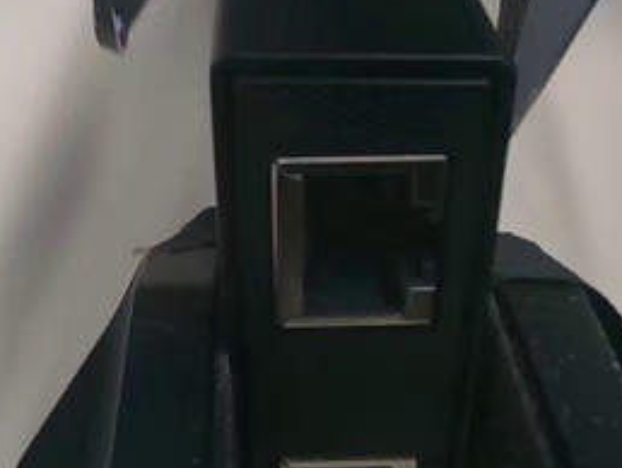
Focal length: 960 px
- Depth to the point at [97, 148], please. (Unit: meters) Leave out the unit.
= 0.240
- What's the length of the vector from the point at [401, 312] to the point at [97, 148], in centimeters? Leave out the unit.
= 18.0
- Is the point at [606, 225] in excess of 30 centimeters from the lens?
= nope
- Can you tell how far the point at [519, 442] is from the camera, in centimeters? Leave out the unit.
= 7.0
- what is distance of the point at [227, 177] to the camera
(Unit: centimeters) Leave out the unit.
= 7.1
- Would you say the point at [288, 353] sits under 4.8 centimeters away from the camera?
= nope
